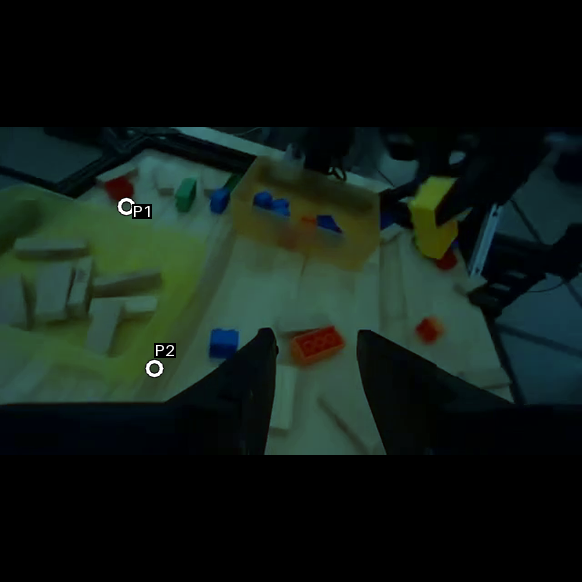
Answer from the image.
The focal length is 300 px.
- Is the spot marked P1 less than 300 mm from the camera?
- no
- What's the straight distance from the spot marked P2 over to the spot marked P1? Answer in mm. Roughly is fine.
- Approximately 308 mm.
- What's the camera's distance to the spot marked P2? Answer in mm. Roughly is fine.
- Approximately 327 mm.
